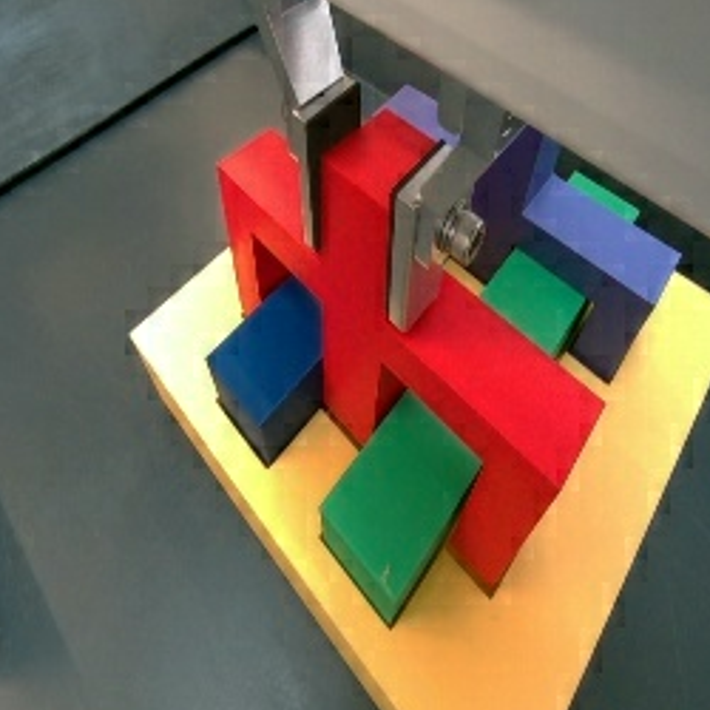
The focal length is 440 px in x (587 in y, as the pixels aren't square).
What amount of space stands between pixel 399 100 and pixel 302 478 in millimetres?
164

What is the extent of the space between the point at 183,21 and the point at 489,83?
458 mm

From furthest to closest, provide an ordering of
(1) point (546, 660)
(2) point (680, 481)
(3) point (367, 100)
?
(3) point (367, 100) > (2) point (680, 481) > (1) point (546, 660)

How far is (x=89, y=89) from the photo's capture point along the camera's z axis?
1.274 ft

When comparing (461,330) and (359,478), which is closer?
(461,330)

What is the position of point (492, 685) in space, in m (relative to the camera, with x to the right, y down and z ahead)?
(0.050, 0.091, 0.161)

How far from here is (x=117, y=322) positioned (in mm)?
303

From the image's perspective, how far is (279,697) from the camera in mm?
206

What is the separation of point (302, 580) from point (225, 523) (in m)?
0.078

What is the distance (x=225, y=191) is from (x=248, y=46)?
341 millimetres

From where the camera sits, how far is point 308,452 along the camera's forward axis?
20.2 cm

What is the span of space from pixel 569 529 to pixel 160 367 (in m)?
0.198

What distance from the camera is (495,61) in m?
0.073

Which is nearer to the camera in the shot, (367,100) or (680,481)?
(680,481)

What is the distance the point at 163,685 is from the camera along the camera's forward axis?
208 mm

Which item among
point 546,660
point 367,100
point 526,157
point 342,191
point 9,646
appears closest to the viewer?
point 342,191

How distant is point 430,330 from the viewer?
0.142 m

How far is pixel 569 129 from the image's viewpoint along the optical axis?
70mm

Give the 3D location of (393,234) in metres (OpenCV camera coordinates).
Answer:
(0.011, -0.025, 0.124)

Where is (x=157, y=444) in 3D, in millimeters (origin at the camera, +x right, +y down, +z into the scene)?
(-119, 40, 263)

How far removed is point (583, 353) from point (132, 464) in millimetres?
253

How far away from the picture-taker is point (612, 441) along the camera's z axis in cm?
20.4
